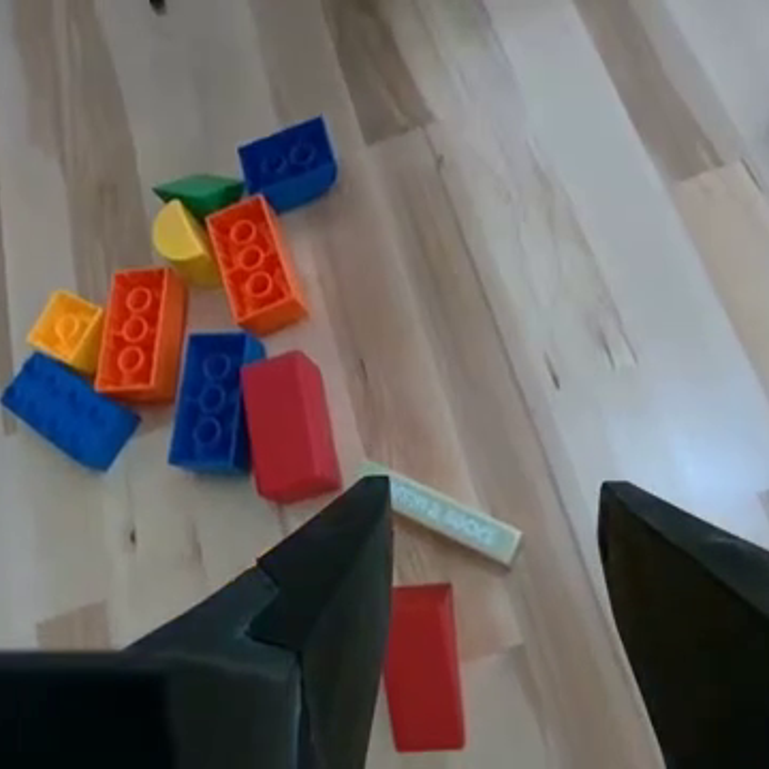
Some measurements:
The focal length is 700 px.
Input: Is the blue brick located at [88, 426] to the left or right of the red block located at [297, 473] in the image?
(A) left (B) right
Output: (A)
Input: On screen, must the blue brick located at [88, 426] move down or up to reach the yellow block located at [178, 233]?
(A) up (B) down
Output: (A)
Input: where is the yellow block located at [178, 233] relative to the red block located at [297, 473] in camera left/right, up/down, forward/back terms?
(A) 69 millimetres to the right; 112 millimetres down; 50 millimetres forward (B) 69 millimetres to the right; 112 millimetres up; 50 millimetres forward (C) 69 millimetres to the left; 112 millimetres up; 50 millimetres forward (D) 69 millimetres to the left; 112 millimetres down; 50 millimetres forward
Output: (C)
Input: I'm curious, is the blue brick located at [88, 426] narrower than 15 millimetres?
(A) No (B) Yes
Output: (A)
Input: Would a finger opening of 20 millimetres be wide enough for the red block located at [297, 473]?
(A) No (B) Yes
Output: (A)
